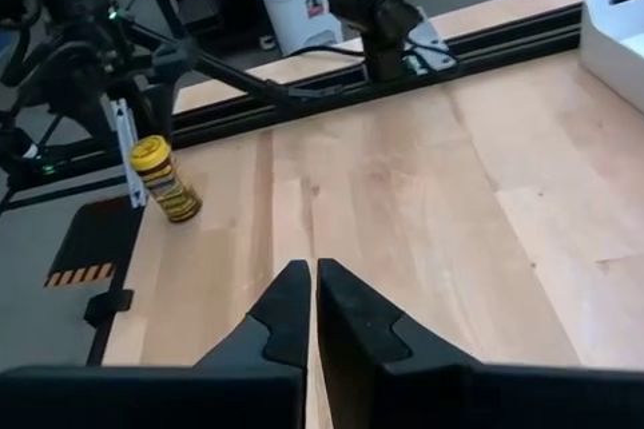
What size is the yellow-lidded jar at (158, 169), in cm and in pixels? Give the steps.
Real size ≈ 11.4 cm
Endpoints: (141, 139), (187, 220)
Apparent size = √((187 - 141)² + (220 - 139)²) = 93 px
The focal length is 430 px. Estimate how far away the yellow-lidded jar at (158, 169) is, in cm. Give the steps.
Depth = focal length × real size / apparent size = 430 × 11.4 / 93 = 52.7 cm
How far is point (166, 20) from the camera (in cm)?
263.5
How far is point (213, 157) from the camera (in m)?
0.63
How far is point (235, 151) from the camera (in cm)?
62.0
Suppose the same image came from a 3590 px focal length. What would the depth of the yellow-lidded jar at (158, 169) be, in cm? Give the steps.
Depth = focal length × real size / apparent size = 3590 × 11.4 / 93 = 440.1 cm
